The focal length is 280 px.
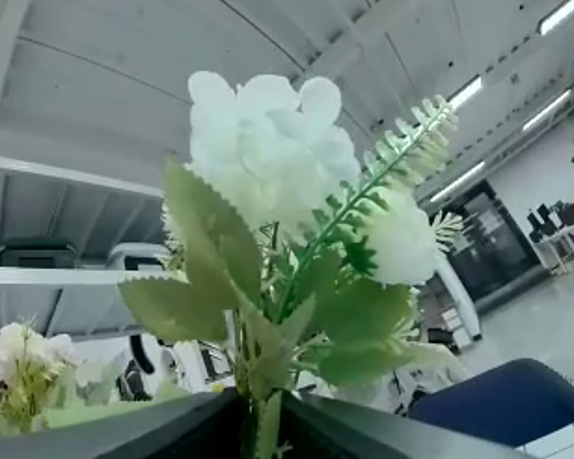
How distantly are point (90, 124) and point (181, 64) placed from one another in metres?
0.795

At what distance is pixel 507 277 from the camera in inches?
184.33

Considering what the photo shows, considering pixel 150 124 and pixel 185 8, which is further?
pixel 150 124

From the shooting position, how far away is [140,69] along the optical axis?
1617 millimetres

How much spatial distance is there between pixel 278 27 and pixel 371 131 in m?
1.874

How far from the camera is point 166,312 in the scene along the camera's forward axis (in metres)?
0.093

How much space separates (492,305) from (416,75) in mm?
4426

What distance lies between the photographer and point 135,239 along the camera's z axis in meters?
1.388

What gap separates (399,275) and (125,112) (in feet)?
7.468

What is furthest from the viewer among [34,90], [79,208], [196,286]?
[34,90]

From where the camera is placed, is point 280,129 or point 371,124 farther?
point 371,124

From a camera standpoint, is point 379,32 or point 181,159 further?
point 181,159

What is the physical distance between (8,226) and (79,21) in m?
1.231

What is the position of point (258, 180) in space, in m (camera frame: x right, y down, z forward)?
(-0.011, -0.019, 0.106)

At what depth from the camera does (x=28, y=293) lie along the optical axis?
0.633 m

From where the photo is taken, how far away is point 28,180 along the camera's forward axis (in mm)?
782

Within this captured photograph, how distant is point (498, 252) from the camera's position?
4.841m

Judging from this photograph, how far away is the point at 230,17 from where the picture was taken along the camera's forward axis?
5.279 feet

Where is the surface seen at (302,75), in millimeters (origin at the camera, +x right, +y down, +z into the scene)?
(150, -1286, 2225)

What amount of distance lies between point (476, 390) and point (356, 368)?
573 mm

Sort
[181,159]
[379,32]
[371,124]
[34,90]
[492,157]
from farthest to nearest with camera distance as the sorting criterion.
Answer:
[492,157] → [371,124] → [181,159] → [379,32] → [34,90]

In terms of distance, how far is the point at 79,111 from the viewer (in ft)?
5.213

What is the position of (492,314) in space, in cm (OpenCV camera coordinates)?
(390.4, 150.9, 460.2)
